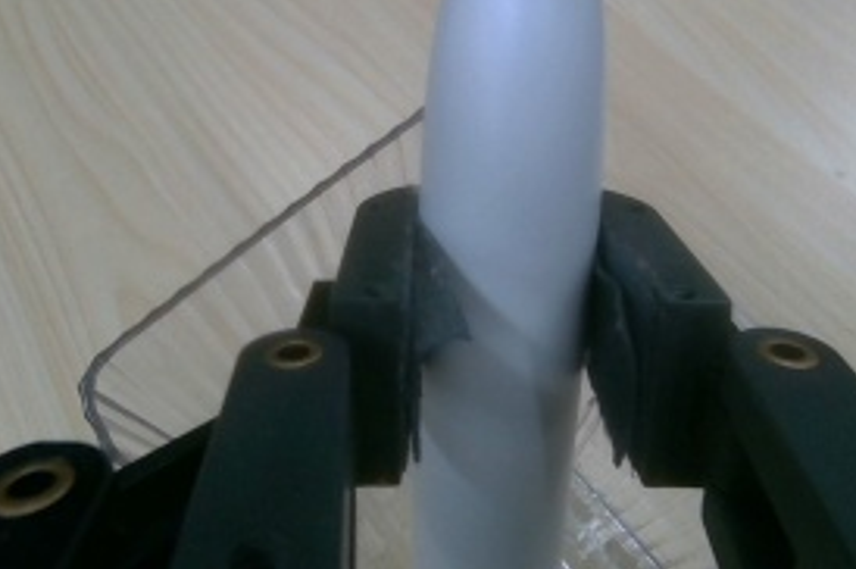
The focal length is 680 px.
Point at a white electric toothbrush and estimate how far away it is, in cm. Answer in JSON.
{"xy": [513, 117], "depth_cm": 8.2}
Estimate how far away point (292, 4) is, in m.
0.318
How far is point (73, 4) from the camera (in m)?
0.323
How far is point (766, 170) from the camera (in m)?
0.259
